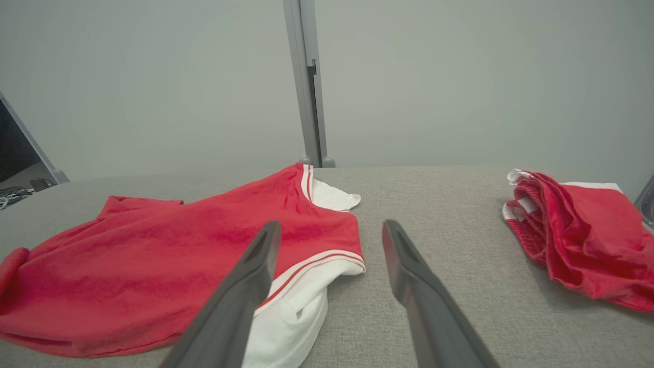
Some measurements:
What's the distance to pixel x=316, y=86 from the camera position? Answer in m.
0.667 metres

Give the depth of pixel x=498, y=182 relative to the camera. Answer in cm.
36.7 centimetres

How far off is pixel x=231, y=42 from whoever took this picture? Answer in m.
0.630 metres

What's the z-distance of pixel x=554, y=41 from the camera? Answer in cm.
53.2 centimetres

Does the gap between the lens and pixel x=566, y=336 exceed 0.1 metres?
yes

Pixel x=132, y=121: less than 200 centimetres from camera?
yes

